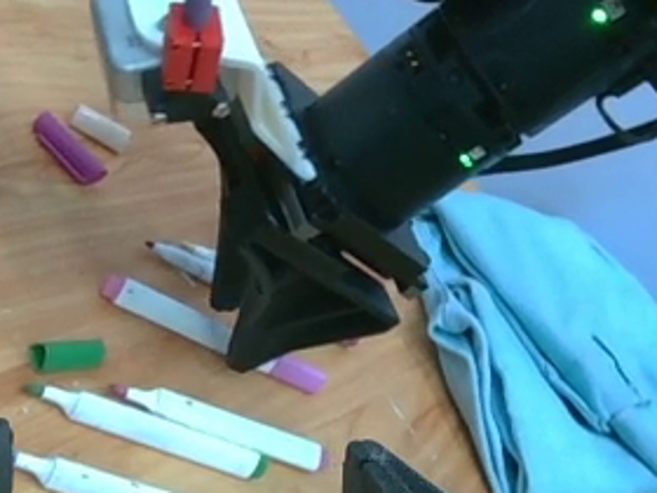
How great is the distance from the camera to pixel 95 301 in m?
0.393

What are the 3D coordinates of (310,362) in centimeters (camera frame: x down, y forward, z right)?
(6.0, 47.2, -1.0)

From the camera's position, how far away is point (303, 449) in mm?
410

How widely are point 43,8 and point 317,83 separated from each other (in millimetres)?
236

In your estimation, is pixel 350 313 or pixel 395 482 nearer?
pixel 395 482

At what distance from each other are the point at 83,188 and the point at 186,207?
0.212 feet

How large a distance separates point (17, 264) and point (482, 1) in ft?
0.681

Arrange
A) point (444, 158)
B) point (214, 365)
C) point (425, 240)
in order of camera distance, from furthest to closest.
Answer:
point (425, 240)
point (214, 365)
point (444, 158)

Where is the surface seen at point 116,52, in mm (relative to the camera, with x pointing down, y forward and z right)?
(-57, 271, -63)

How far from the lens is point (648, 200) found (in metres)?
0.775

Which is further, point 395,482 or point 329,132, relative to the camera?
point 329,132

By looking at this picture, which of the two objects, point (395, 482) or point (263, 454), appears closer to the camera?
point (395, 482)

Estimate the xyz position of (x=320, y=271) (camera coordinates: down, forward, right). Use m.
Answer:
(0.009, 0.335, -0.004)

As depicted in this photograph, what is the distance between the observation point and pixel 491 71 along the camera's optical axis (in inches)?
12.37

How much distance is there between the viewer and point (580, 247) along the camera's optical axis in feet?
2.403

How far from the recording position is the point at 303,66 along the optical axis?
27.29 inches

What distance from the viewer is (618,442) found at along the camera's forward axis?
592mm

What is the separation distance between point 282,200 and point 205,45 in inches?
2.67

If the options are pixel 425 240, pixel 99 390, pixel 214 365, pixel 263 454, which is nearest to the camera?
pixel 99 390

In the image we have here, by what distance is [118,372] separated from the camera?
14.86 inches

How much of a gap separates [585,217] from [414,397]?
1.119 ft

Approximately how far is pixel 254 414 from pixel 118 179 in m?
0.139

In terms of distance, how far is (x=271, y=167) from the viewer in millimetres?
317
